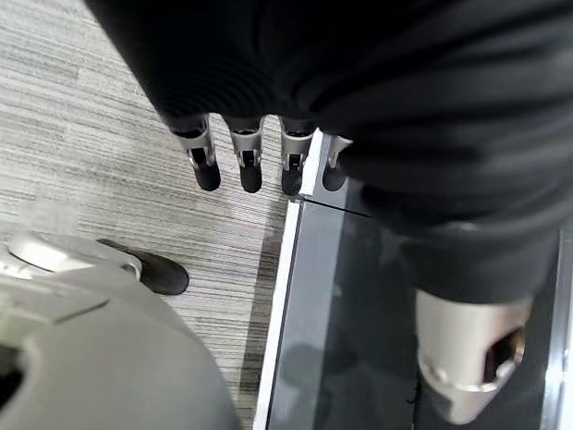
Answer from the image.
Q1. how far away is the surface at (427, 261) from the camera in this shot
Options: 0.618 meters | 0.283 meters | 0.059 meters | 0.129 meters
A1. 0.059 meters

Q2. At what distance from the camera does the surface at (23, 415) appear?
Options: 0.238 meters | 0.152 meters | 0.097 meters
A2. 0.097 meters

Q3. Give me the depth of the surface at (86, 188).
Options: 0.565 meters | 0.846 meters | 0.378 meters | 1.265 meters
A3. 0.565 meters

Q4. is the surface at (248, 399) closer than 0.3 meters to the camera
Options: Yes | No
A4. No

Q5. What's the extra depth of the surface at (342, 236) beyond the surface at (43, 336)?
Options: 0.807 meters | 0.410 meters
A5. 0.410 meters

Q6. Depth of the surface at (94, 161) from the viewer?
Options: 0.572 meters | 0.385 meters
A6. 0.572 meters

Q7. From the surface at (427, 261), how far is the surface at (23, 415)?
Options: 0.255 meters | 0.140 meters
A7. 0.140 meters

